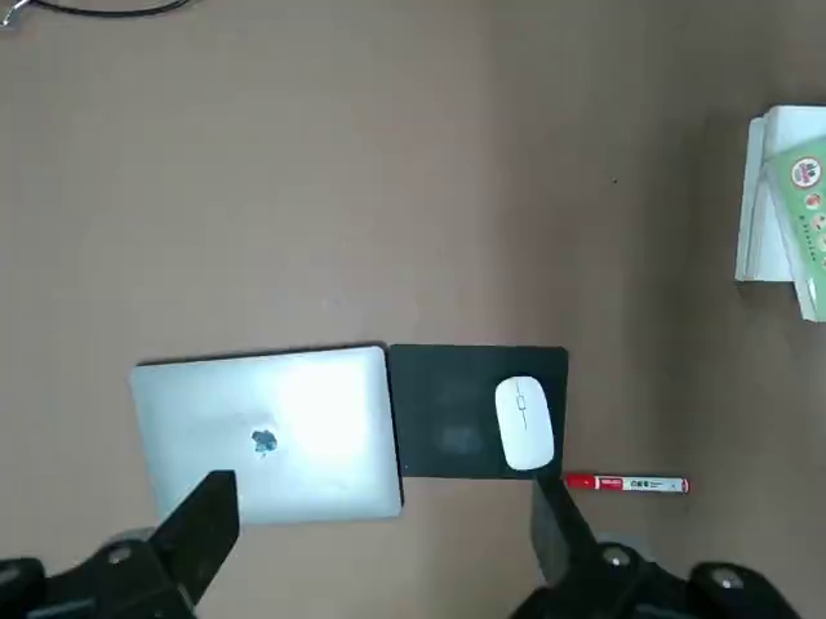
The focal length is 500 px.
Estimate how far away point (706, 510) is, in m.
0.598
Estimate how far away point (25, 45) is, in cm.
54.7
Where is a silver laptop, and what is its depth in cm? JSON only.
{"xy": [300, 422], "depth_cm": 59.4}
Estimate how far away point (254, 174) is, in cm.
55.8
